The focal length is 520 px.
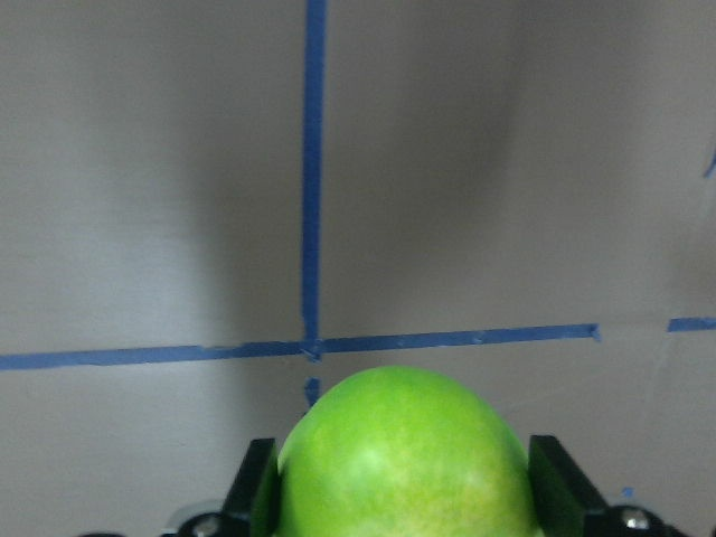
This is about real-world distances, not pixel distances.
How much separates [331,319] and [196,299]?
7.7 cm

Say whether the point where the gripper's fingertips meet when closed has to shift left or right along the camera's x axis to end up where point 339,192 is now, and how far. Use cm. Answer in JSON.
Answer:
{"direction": "left", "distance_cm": 2.4}

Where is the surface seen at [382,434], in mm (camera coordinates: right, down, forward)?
(6, 44, 140)

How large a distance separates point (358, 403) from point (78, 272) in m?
0.20

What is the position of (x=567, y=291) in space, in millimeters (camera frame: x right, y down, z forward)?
(126, 13, 317)

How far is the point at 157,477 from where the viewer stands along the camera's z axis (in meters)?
0.33

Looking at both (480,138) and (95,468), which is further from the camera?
(95,468)

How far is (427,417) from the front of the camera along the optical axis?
0.14m

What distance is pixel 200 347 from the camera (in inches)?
11.75

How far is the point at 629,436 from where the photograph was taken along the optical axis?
36.4 centimetres

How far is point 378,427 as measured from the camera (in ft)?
0.46

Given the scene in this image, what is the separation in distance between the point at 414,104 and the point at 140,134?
0.452 ft

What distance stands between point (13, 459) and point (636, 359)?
0.39m

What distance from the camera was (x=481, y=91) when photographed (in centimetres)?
26.9

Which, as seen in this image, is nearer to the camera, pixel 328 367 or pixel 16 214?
pixel 16 214

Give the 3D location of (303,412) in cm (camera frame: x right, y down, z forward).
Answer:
(-3.6, 8.8, 32.3)

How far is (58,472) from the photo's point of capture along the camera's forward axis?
316 mm

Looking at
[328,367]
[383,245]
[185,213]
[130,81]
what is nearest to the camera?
[130,81]

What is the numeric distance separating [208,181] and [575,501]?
0.22 metres

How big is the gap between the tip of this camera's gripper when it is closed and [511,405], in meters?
0.20

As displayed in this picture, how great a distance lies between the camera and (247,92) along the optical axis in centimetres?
25.4

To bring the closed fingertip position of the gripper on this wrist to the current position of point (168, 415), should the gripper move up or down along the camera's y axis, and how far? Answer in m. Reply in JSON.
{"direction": "down", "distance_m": 0.030}

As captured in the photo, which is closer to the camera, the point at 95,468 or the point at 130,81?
the point at 130,81

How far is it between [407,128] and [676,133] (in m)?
0.15

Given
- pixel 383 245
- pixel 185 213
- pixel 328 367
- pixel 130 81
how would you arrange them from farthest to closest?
pixel 328 367 > pixel 383 245 > pixel 185 213 > pixel 130 81

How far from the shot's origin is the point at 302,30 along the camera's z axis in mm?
248

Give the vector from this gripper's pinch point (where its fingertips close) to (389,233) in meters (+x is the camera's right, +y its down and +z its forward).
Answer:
(0.004, -0.078, 0.129)
